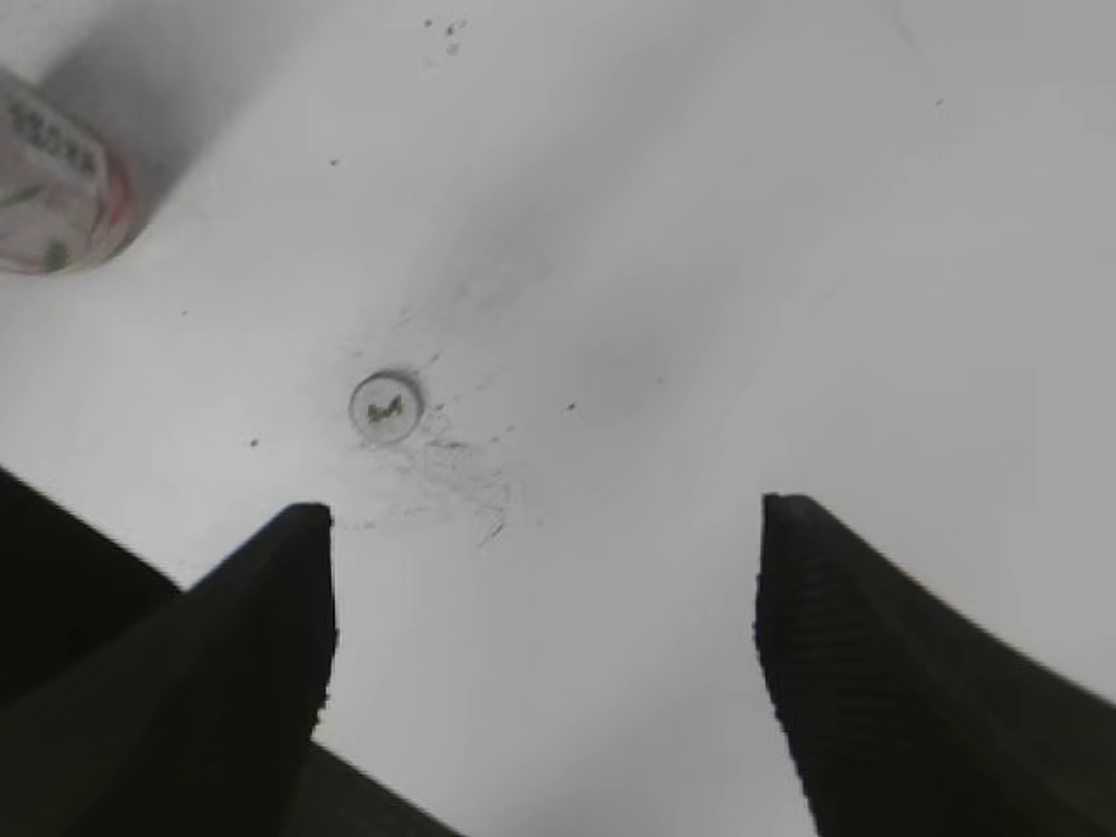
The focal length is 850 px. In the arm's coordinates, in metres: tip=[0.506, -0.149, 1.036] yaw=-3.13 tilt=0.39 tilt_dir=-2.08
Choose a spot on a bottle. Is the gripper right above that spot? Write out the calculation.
Bottle: at (67, 208)
Going straight down, the gripper lands at: (427, 392)
Error right in the image ≈ -0.118 m
Error up in the image ≈ 0.068 m
Image right, in the arm's axes = (cos(yaw), sin(yaw)) = (cos(-3.13), sin(-3.13)) = (-1.000, -0.012)
Image up, in the arm's axes = (-sin(yaw), cos(yaw)) = (0.012, -1.000)
Move = error right × image right + error up × image up = -0.118 × (-1.000, -0.012) + 0.068 × (0.012, -1.000) = (0.119, -0.067) m
Goal = tip + move = (0.506, -0.149) + (0.119, -0.067) = (0.625, -0.216) m
Distance to move = √(0.119² + (-0.067)²) = 0.137 m
Lined up (within 0.02 m)? 0.137 ≥ 0.02, so no
